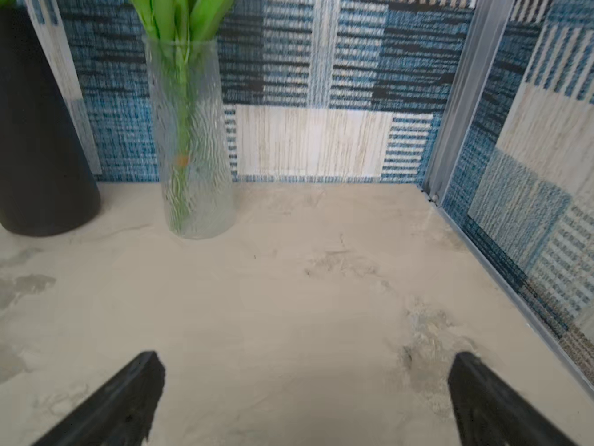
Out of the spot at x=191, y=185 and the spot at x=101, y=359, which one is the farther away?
The spot at x=191, y=185
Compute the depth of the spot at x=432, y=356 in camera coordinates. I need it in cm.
27.0 centimeters
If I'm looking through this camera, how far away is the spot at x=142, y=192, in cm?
44.2 centimeters
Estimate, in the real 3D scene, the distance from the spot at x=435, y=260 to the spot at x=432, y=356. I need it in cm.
13.1 centimeters
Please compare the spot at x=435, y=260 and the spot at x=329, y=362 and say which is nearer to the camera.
The spot at x=329, y=362
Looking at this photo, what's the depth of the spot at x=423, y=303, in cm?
31.6 centimeters
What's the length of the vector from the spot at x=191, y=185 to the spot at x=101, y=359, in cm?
16.7 centimeters
